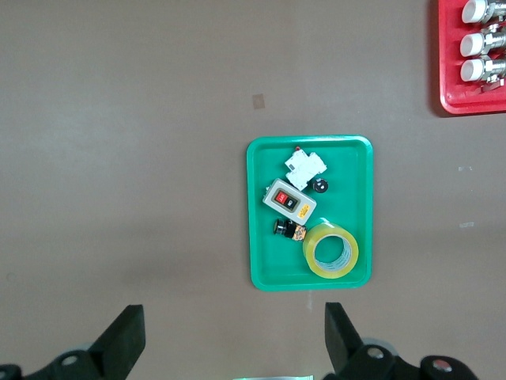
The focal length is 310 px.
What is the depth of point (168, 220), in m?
0.67
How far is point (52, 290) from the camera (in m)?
0.69
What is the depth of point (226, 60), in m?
0.63
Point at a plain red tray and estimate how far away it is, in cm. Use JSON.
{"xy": [461, 96], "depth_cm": 64.5}
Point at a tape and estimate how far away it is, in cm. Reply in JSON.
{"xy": [334, 269], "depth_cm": 65.0}
